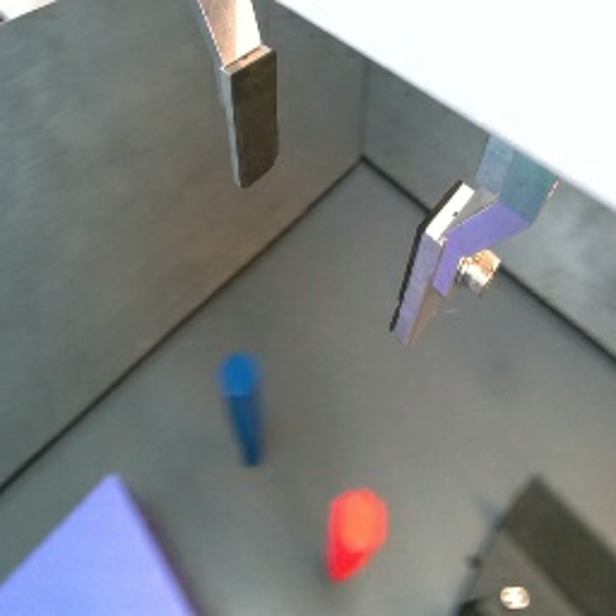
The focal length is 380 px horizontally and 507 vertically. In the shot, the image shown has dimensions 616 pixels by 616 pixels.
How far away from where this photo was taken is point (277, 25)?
1.250 feet

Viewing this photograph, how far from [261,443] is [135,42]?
10.64 inches

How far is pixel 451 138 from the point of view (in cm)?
40.2

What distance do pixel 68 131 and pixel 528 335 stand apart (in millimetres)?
417

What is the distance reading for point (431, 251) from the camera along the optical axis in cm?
10.9

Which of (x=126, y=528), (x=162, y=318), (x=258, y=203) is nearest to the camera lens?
(x=126, y=528)

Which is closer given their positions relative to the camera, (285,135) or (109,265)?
(109,265)

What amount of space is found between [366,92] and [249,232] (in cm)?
20.3

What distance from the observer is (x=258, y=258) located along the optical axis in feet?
1.275

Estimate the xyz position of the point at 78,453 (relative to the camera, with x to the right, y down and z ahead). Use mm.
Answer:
(-176, 85, 295)

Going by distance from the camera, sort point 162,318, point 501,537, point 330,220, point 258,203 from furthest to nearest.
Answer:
point 330,220 → point 258,203 → point 162,318 → point 501,537

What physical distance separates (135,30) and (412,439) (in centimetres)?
34.2

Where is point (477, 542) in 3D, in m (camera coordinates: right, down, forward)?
(0.128, 0.126, 0.271)

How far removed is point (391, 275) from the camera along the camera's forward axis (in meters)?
0.382

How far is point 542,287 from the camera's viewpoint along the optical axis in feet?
1.200

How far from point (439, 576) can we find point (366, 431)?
9.1 cm

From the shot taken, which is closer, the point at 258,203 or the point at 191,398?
the point at 191,398

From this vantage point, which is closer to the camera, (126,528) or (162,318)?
(126,528)

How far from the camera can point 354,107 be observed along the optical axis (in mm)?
441

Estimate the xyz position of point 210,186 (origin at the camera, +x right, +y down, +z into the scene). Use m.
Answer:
(-0.084, -0.087, 0.351)

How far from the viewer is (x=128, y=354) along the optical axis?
318 millimetres

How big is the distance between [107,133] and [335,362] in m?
0.238

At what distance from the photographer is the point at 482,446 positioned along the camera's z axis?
0.995 feet
